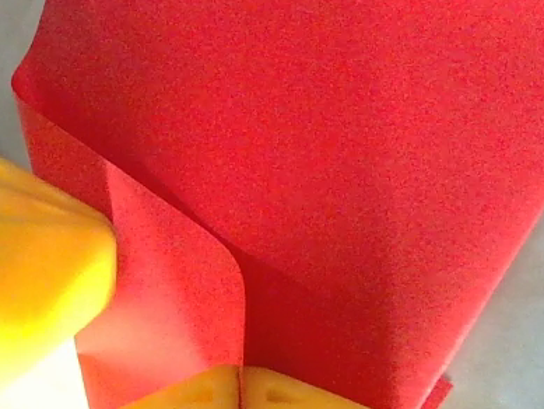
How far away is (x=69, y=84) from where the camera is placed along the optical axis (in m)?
0.107

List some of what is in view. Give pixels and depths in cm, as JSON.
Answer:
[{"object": "paper", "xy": [347, 84], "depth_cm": 8.2}]

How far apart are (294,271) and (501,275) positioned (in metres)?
0.030

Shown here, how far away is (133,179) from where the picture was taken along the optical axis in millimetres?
101

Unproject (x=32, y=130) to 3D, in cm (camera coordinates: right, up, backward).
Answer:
(-5.1, 1.6, -11.3)

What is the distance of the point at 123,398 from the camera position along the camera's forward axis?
108mm

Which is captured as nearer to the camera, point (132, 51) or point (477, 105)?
point (477, 105)

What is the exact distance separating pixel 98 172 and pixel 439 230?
0.208 ft

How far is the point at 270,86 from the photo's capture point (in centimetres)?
8.8

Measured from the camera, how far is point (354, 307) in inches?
3.33

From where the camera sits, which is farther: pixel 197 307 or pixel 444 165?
pixel 197 307

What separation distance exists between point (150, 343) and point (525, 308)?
64 millimetres

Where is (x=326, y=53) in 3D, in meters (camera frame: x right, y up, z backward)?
(0.008, 0.023, -0.083)

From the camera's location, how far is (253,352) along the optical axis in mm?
93

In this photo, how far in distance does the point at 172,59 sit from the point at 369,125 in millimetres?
38

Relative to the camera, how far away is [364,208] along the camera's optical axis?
0.271 feet

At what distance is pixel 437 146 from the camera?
77 millimetres
